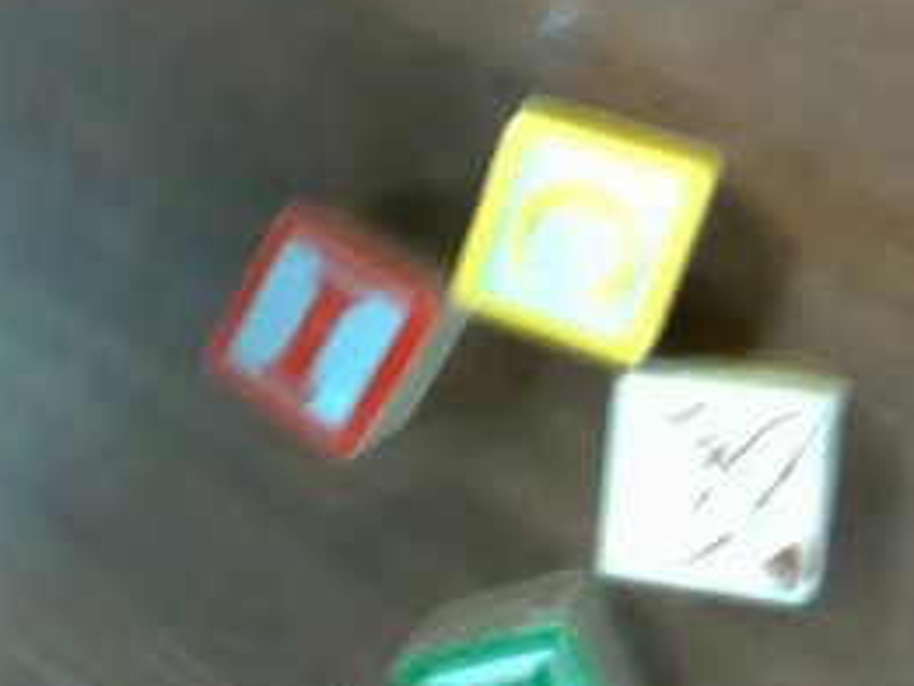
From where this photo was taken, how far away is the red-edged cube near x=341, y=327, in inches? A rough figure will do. 7 in
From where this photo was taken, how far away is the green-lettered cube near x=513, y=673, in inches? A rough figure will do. 7 in
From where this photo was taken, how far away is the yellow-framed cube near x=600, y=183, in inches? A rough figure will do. 6 in
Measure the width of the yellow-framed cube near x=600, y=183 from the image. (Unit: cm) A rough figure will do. 3 cm
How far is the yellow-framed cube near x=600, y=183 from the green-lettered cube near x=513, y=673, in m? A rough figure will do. 0.07 m
